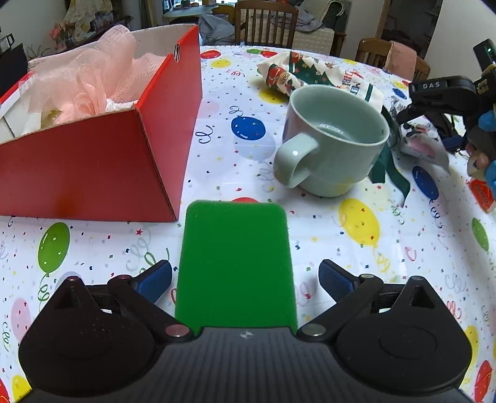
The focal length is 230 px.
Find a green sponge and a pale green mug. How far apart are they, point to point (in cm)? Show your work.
Green sponge: pixel (236, 263), depth ≈ 13.2 cm
Pale green mug: pixel (332, 149), depth ≈ 14.8 cm
Gap in the image plane ≈ 9.7 cm
Depth gap = 14.8 - 13.2 = 1.6 cm
Straight-line distance = √(gap in the image plane² + depth gap²) = √(9.7² + 1.6²) = 9.8 cm
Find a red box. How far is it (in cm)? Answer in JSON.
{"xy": [93, 167], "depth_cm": 12.3}
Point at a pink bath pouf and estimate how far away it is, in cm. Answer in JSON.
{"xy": [93, 84], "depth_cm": 13.6}
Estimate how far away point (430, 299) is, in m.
0.06
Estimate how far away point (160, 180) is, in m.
0.14
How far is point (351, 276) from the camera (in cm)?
10.1
